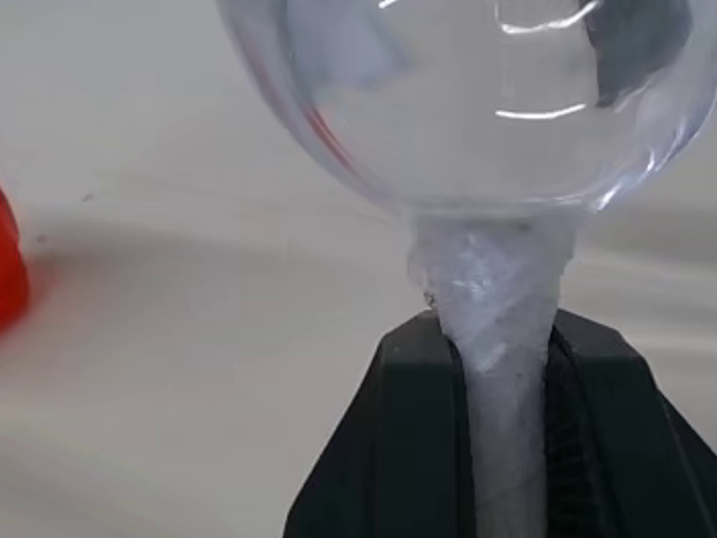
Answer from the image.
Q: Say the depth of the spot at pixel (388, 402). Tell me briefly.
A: Roughly 2.8 inches.
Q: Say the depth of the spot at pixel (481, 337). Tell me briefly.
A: Roughly 3.2 inches.
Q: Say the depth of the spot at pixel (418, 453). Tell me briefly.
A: Roughly 2.6 inches.
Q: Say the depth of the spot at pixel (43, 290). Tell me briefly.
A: Roughly 11.1 inches.
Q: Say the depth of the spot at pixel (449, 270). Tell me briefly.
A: Roughly 3.3 inches.
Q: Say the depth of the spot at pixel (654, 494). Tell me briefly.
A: Roughly 2.5 inches.
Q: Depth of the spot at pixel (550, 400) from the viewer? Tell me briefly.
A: Its depth is about 3.1 inches.
